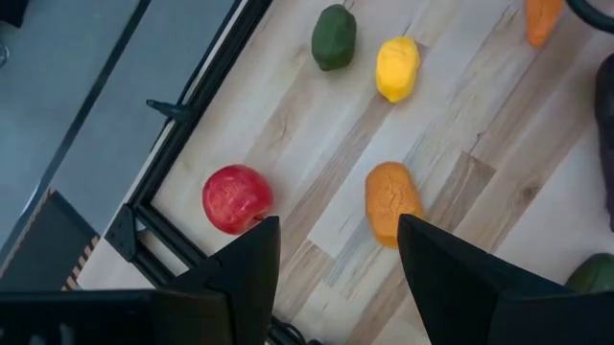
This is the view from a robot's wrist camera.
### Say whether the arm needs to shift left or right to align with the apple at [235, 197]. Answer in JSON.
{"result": "left"}

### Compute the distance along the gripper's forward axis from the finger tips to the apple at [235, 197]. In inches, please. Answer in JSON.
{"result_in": 8.6}

